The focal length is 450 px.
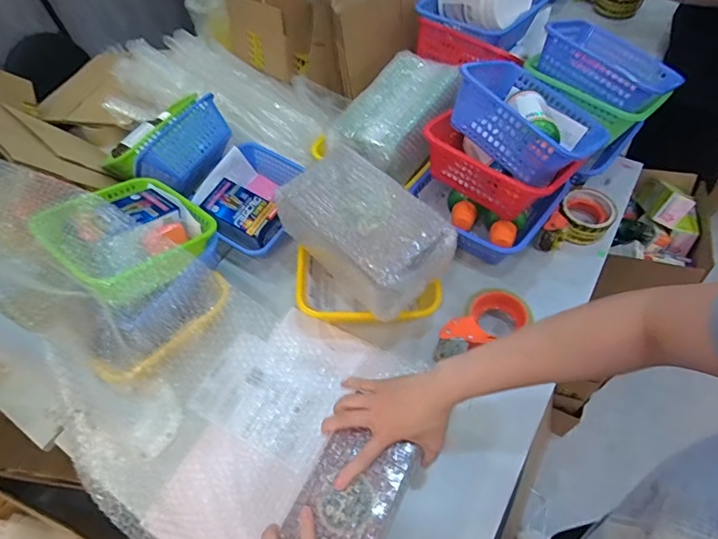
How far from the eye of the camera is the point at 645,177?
113.1cm

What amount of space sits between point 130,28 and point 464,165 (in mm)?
1488

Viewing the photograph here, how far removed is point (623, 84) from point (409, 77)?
34.4 centimetres

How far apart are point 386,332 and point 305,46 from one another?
0.667m

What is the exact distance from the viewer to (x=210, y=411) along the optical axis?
23.03 inches

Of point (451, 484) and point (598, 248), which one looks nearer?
point (451, 484)

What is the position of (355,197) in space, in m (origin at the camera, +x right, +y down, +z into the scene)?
(-0.006, -0.105, 0.655)

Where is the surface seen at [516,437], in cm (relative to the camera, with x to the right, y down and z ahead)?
(22.2, 23.8, 64.0)

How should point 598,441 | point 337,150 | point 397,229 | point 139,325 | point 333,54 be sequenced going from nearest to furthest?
1. point 139,325
2. point 397,229
3. point 337,150
4. point 333,54
5. point 598,441

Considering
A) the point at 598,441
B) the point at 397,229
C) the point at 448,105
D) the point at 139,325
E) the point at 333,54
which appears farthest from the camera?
the point at 598,441

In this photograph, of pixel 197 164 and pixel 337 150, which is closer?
pixel 337 150

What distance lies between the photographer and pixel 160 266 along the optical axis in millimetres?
575

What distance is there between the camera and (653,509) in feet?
1.007

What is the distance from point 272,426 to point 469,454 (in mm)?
280

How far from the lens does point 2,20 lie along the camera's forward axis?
4.110 ft

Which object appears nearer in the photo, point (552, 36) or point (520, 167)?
point (520, 167)

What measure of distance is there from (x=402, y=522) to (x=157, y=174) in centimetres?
65.7

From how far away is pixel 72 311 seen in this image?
506 millimetres

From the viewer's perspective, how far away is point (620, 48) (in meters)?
0.863

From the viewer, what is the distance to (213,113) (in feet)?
2.679

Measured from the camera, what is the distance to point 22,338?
420 millimetres

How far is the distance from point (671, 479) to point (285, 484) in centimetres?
46.0

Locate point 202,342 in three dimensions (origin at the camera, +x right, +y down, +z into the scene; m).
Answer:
(-0.211, 0.098, 0.590)
